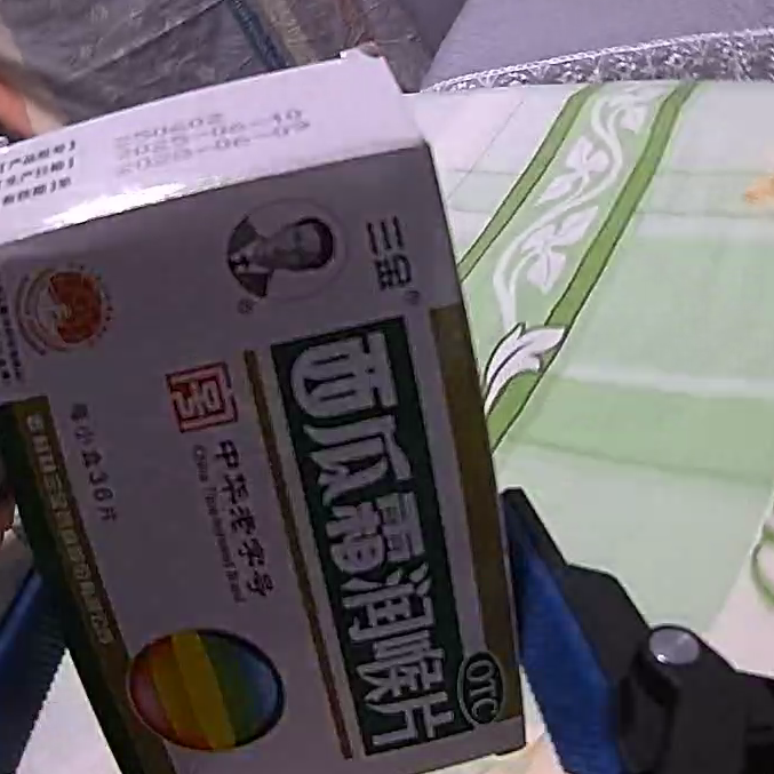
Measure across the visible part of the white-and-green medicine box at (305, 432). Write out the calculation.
Actual size ≈ 5.5 cm
Edge pixels: (23, 500), (478, 392)
Size in pixels = √((478 - 23)² + (500 - 392)²) = 468 px
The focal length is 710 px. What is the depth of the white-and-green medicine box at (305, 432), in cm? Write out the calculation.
Depth = focal length · actual size / size in pixels = 710 · 5.5 / 468 = 8.3 cm
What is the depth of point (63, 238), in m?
0.074
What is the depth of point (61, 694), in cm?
29.6
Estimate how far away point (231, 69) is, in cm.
157.8
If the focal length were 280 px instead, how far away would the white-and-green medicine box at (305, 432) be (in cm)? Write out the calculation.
Depth = focal length · actual size / size in pixels = 280 · 5.5 / 468 = 3.3 cm
